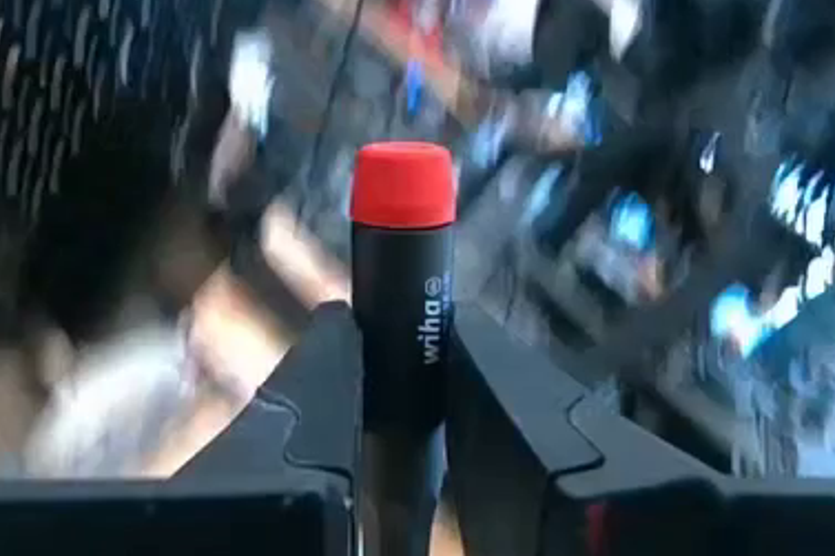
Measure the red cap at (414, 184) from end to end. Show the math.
Real span ≈ 1.3 cm
Opposite edges: (353, 184), (452, 184)
Span in pixels = 452 - 353 = 99 px
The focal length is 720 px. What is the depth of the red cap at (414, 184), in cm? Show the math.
Distance from the camera = focal length × real span / span in pixels = 720 × 1.3 / 99 = 9.5 cm
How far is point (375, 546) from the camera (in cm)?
10.3
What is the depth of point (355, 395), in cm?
7.6
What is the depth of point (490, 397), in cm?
7.8
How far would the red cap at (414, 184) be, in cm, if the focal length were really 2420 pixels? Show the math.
Distance from the camera = focal length × real span / span in pixels = 2420 × 1.3 / 99 = 31.8 cm
